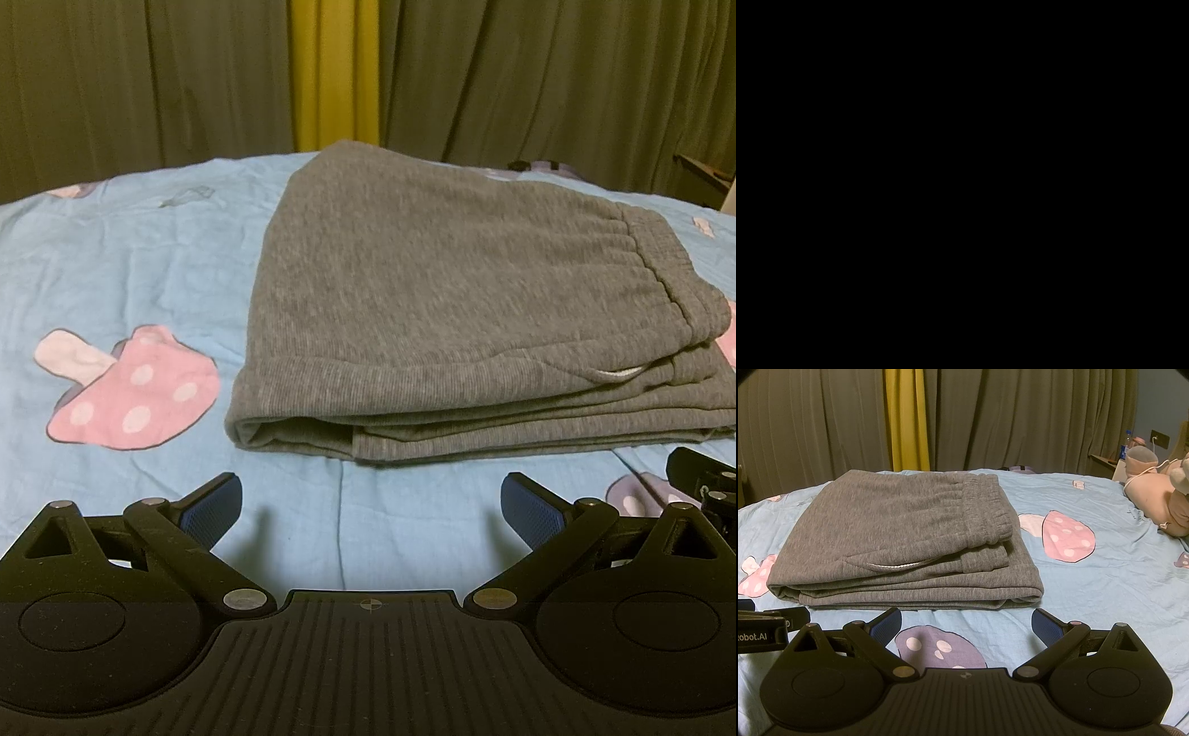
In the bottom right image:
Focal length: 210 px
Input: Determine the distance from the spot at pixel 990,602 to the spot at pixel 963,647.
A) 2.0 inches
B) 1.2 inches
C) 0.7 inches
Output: A
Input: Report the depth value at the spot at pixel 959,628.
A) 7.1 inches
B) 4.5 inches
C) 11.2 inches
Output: A
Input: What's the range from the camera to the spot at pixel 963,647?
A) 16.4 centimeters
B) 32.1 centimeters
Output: A
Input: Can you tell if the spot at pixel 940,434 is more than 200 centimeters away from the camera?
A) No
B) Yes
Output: A
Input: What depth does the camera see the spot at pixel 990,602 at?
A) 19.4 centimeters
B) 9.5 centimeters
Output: A
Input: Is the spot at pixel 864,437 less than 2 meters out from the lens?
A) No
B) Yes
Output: B
